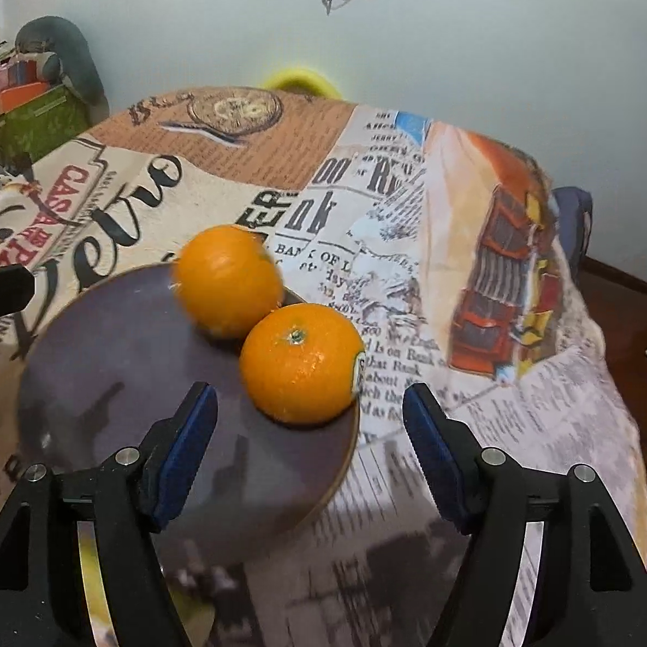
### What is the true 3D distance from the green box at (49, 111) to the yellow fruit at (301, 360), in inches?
60.6 inches

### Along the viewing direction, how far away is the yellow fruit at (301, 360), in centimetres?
I'd estimate 15.1 centimetres.

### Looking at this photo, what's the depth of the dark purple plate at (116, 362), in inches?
Roughly 7.1 inches.

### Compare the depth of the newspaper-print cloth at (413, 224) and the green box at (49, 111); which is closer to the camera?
The newspaper-print cloth is nearer the lens.

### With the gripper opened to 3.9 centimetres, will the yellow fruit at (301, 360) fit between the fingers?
No.

